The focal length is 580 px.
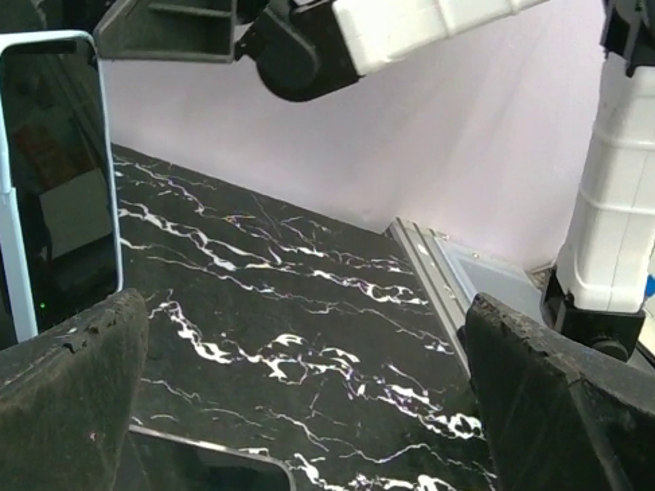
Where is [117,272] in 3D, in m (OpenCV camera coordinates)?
(-0.121, 0.015, 0.332)

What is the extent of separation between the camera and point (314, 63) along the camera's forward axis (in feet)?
1.247

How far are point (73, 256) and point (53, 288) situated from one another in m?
0.020

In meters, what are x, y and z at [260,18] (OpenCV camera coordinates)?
(-0.043, -0.146, 0.367)

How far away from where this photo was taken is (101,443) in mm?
117

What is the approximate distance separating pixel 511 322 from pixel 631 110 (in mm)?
343

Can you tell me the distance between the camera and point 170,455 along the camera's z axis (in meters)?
0.334

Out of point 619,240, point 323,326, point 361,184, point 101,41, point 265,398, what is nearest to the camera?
point 101,41

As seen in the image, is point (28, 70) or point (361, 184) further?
point (361, 184)

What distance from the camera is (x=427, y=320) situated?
60.8 centimetres

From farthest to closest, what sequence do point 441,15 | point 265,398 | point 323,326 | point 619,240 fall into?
point 323,326 > point 619,240 > point 265,398 > point 441,15

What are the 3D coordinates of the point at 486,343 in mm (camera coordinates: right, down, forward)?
(35, 22, 131)

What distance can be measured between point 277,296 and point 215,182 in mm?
164

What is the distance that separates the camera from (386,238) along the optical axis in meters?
0.713

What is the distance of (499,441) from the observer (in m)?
0.122

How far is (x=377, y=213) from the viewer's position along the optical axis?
0.741m

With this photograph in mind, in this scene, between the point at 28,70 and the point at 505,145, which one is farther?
the point at 505,145

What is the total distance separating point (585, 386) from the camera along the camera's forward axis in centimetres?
8.6

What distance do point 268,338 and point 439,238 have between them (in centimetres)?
39.1

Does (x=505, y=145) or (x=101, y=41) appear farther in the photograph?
(x=505, y=145)

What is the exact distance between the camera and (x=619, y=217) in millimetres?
437
